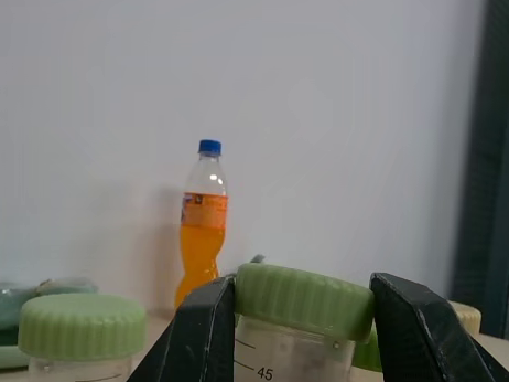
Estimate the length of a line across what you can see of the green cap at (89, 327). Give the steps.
True span: about 3.2 cm
Opposite edges: (20, 327), (144, 327)
Apparent span = 144 - 20 = 124 px
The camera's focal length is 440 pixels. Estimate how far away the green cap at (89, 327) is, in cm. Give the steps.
Depth = focal length * true span / apparent span = 440 * 3.2 / 124 = 11.4 cm
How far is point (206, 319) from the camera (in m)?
0.083
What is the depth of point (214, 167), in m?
0.593
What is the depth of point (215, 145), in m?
0.587
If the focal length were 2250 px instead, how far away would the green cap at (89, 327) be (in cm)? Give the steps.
Depth = focal length * true span / apparent span = 2250 * 3.2 / 124 = 58.1 cm
